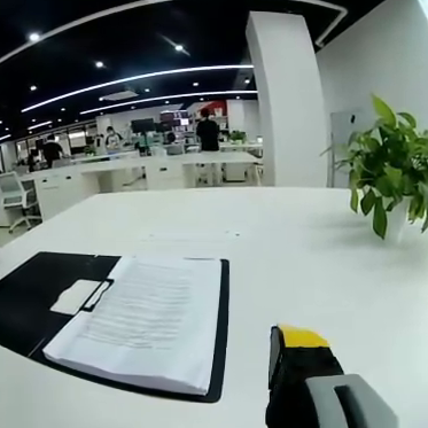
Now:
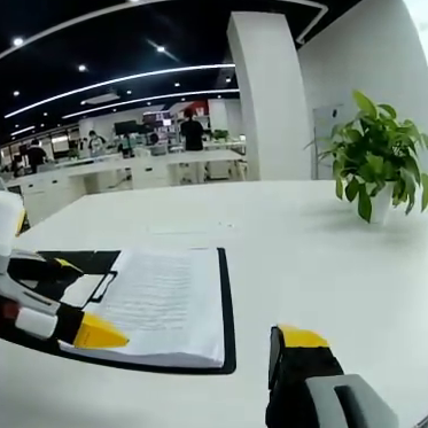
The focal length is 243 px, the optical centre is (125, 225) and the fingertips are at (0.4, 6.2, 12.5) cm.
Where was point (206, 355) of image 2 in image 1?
[190, 381]
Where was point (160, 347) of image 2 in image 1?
[143, 367]
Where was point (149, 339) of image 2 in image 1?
[134, 357]
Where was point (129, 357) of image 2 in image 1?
[112, 375]
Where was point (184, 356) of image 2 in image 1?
[167, 380]
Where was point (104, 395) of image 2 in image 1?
[89, 411]
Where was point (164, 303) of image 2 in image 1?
[156, 318]
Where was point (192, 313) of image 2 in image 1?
[183, 332]
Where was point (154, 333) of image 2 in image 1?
[140, 351]
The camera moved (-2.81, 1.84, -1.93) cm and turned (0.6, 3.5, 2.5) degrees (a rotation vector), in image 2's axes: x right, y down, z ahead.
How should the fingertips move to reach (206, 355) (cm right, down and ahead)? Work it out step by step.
Same point in image 1: (190, 381)
Lens distortion: noticeable, but triangulation still works here
With the camera's turn undone = (190, 381) rotated by (-0.6, -3.5, -2.5) degrees = (181, 380)
Shift in x = 181 − 206 = -25 px
Pixels from centre = 181 − 125 = 56 px
Depth = (focal length × move right − pixels from centre × move ahead) ÷ shift = (243 × (-2.81) − 56 × (-1.93)) ÷ (-25) = (-682.83 − (-108.08)) ÷ (-25) = -574.75 ÷ (-25) = 23.0 cm
Right of the camera ≈ 8.9 cm
Down from the camera ≈ 14.3 cm
From the fingertips = (right, down, depth) − fingertips = (8.9, 14.3, 23.0) − (0.4, 6.2, 12.5) = (8.5, 8.1, 10.5) cm
Would closing now pinch that exact spot? no
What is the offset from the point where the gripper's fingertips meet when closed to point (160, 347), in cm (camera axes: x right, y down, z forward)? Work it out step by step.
Same point in image 1: (143, 367)
Lens distortion: noticeable, but triangulation still works here
With the camera's turn undone = (143, 367) rotated by (-0.6, -3.5, -2.5) degrees = (134, 369)
Shift in x = 134 − 160 = -26 px
Pixels from centre = 134 − 125 = 9 px
Depth = (focal length × move right − pixels from centre × move ahead) ÷ shift = (243 × (-2.81) − 9 × (-1.93)) ÷ (-26) = (-682.83 − (-17.37)) ÷ (-26) = -665.46 ÷ (-26) = 25.6 cm
Right of the camera ≈ 4.0 cm
Down from the camera ≈ 14.1 cm
From the fingertips = (right, down, depth) − fingertips = (4.0, 14.1, 25.6) − (0.4, 6.2, 12.5) = (3.6, 7.9, 13.1) cm
Would closing now pinch that exact spot? no
